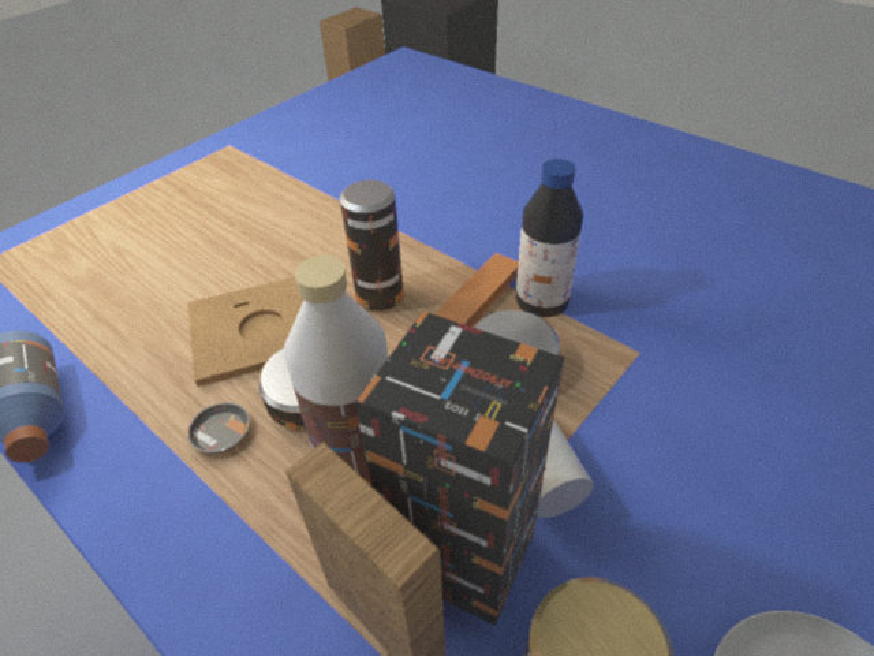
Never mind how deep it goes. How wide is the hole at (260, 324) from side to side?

5 cm

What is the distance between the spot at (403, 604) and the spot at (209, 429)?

31 cm

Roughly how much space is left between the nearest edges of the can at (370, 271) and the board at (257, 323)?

3 cm

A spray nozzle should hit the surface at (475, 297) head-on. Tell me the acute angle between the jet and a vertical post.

1 deg

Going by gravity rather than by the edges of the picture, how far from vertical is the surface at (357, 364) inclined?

27 deg

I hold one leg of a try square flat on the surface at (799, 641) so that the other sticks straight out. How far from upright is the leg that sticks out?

1 deg

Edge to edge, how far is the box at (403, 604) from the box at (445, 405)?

1 cm

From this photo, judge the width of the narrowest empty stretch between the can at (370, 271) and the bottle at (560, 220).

12 cm

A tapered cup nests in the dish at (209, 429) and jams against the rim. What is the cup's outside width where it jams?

5 cm

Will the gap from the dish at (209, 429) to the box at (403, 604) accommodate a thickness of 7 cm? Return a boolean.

true

